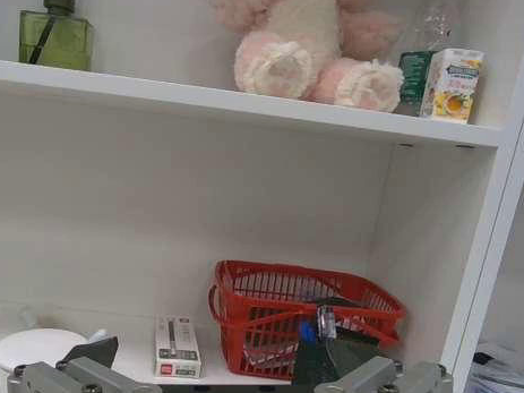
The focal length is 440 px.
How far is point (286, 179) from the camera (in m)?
0.66
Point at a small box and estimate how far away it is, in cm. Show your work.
Position in the image: (175, 348)
Opposite edges: (155, 347), (198, 347)
Size in pixels = 198 - 155 = 43 px
True size ≈ 5.6 cm
Distance from the camera = focal length · true size / size in pixels = 440 · 5.6 / 43 = 57.3 cm
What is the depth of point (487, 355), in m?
0.66
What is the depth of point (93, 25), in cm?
60.5
